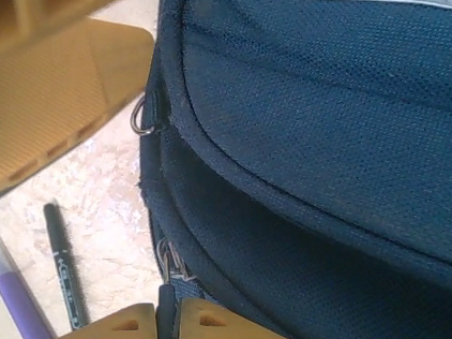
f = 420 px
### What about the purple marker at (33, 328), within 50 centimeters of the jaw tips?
Yes

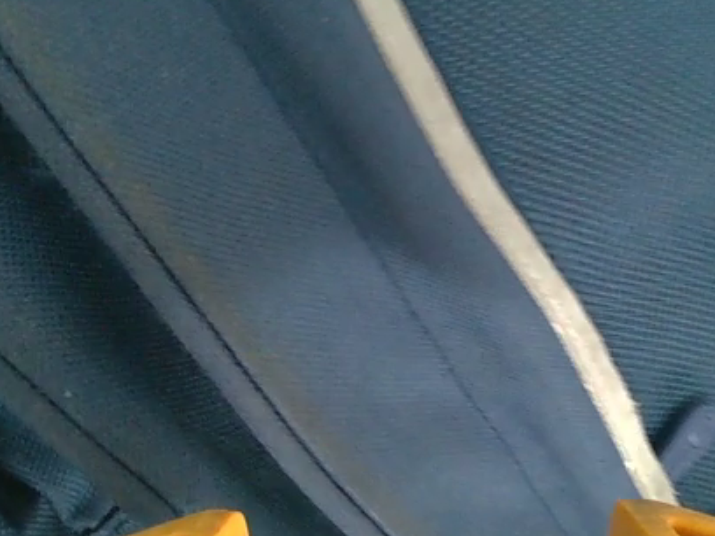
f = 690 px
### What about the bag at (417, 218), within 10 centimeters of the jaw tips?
Yes

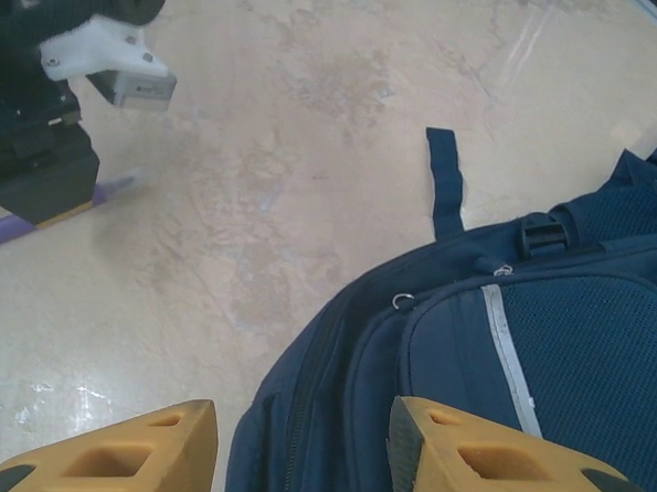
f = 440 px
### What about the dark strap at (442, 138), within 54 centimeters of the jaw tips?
Yes

